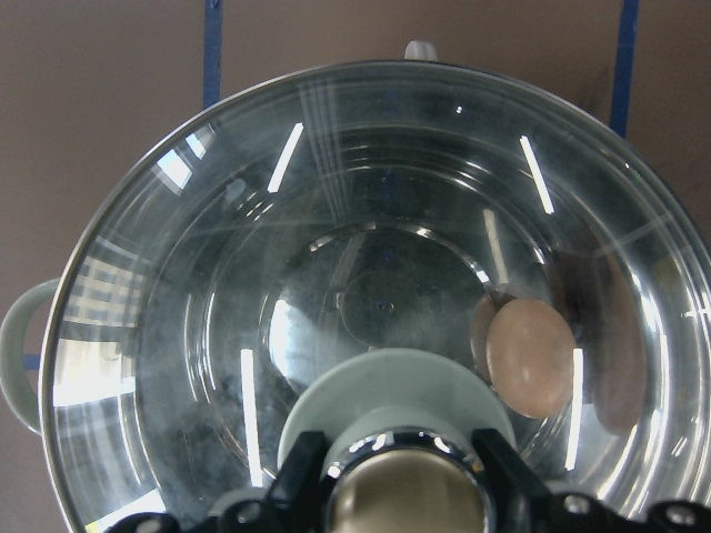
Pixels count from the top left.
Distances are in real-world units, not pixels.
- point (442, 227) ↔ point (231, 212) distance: 9.9 cm
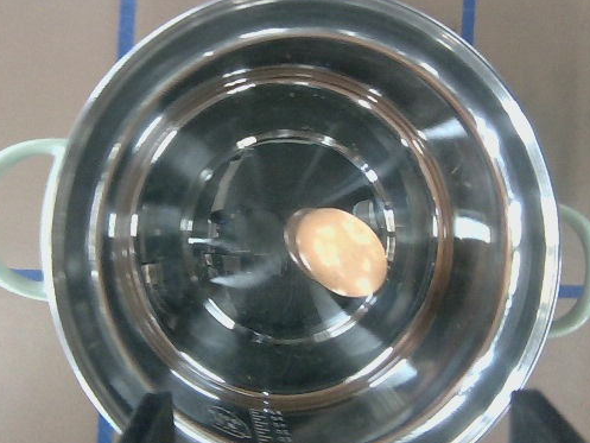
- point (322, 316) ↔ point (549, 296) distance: 13.7 cm
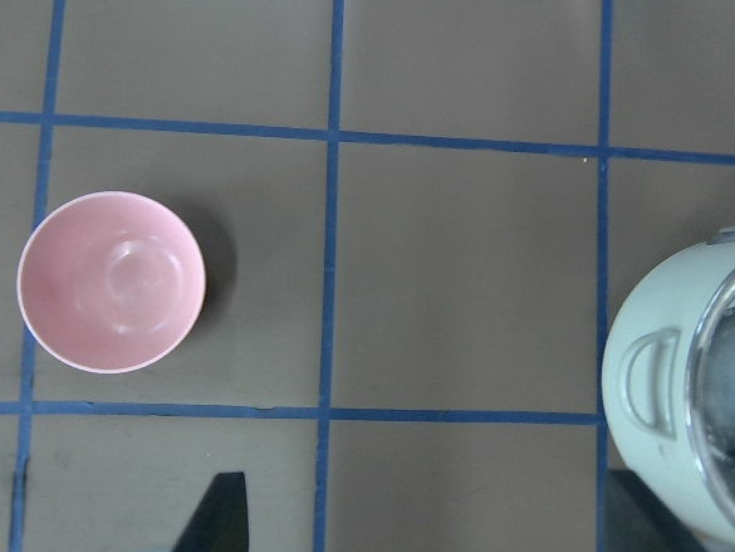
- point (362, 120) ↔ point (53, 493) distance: 39.9 cm
